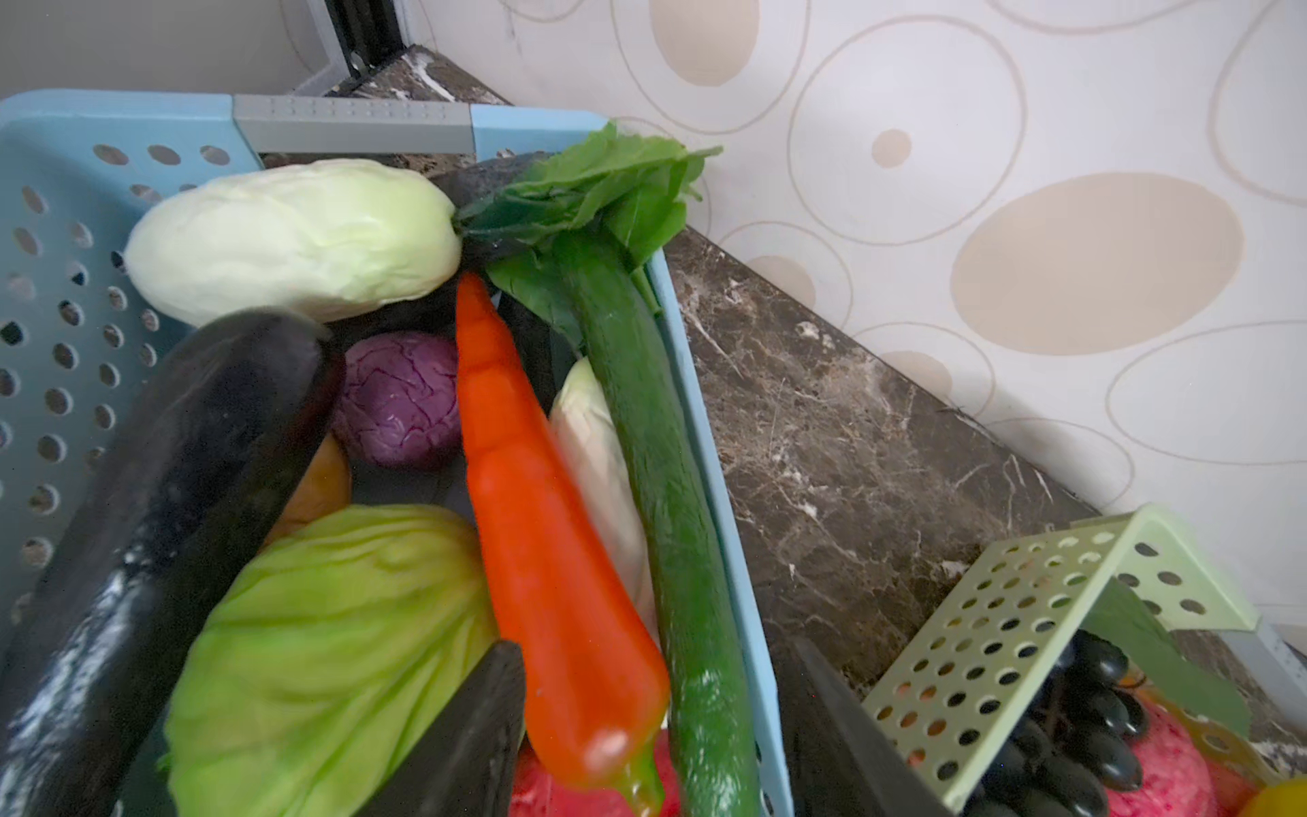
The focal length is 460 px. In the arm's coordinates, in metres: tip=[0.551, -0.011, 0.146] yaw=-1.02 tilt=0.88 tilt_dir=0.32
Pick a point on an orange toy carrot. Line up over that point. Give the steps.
Orange toy carrot: at (538, 509)
Going straight down, the gripper lands at: (612, 657)
Error right in the image ≈ -0.022 m
Error up in the image ≈ 0.038 m
Image right, in the arm's axes = (cos(yaw), sin(yaw)) = (cos(-1.02), sin(-1.02)) = (0.523, -0.852)
Image up, in the arm's axes = (-sin(yaw), cos(yaw)) = (0.852, 0.523)
Move = error right * image right + error up * image up = -0.022 * (0.523, -0.852) + 0.038 * (0.852, 0.523) = (0.021, 0.039) m
Target = tip + move = (0.551, -0.011) + (0.021, 0.039) = (0.572, 0.028) m
Length of the move = sqrt(0.021^2 + 0.039^2) = 0.044 m
Lined up before the move (within 0.02 m)? 0.044 >= 0.02, so no
